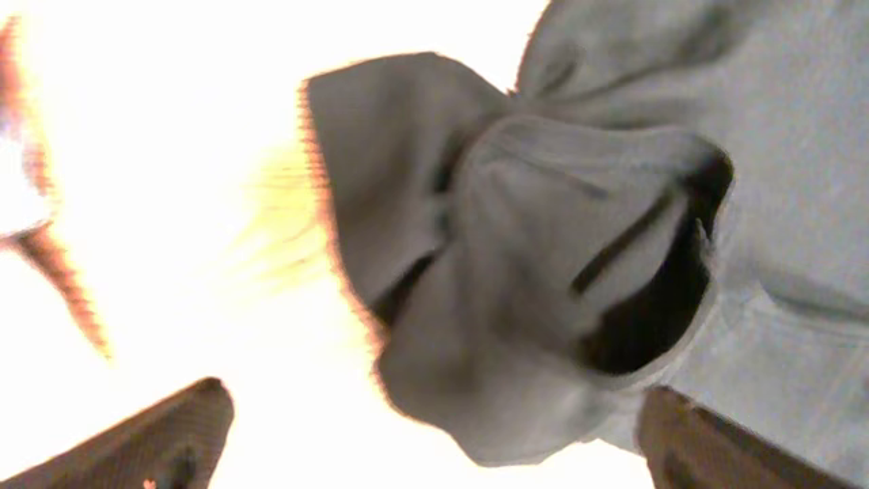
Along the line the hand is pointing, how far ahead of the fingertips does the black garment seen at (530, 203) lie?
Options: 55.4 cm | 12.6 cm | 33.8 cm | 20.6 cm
12.6 cm
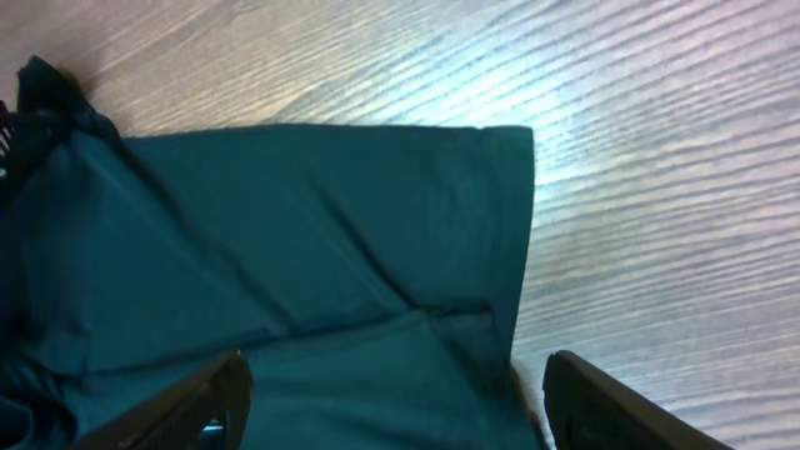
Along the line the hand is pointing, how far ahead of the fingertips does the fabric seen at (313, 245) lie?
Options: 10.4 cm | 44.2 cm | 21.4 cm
21.4 cm
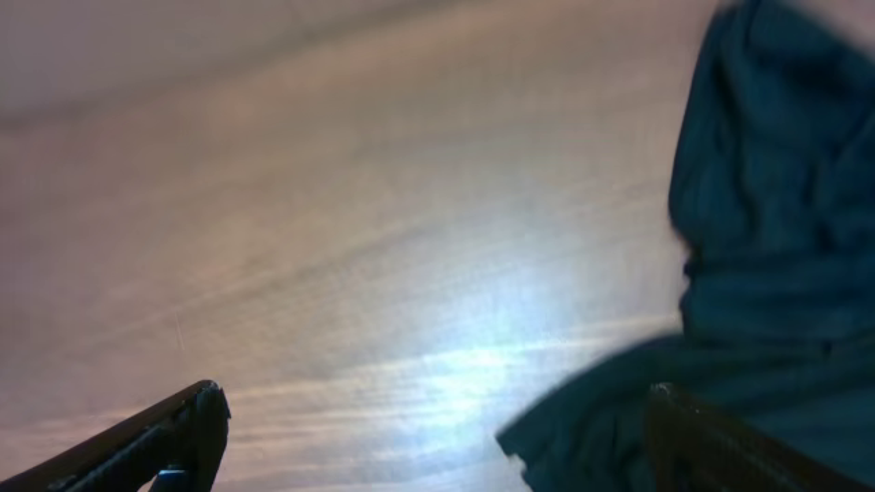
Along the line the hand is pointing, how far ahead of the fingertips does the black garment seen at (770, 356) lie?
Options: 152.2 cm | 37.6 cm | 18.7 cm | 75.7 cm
18.7 cm
